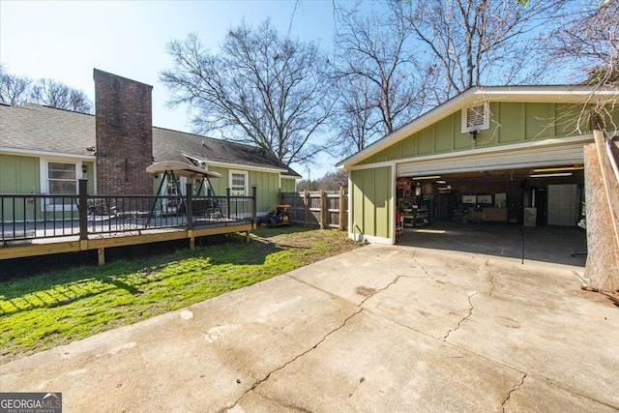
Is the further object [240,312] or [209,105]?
[209,105]

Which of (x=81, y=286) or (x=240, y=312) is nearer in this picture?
(x=240, y=312)

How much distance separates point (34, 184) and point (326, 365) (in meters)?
10.4

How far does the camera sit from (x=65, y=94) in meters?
21.9

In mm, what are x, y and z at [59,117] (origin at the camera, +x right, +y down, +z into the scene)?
(-9925, -3532, 9742)

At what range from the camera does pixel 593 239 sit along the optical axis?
394 cm

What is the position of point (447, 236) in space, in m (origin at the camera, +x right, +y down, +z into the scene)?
(5.12, 1.11, 9.12)

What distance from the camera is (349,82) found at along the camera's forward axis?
16.6 m

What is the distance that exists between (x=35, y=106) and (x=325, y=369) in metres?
14.6

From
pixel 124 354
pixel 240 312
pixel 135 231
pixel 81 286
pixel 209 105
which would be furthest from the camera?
pixel 209 105

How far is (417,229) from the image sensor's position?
36.7 ft

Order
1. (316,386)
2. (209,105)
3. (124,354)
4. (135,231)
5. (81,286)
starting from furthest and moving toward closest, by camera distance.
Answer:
1. (209,105)
2. (135,231)
3. (81,286)
4. (124,354)
5. (316,386)

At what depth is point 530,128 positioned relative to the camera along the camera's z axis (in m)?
5.20

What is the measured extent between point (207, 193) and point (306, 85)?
15.0m

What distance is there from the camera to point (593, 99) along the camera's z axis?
4.29 metres

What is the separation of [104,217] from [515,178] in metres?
17.8

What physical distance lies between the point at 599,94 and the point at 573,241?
6119 mm

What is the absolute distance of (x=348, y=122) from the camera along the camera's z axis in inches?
760

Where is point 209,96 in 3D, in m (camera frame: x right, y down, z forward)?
(-8.25, -9.08, 20.22)

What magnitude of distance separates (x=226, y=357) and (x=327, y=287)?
2105 millimetres

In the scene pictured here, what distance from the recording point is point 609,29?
11.3ft

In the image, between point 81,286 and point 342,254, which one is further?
point 342,254

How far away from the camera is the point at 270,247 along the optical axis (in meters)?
7.28
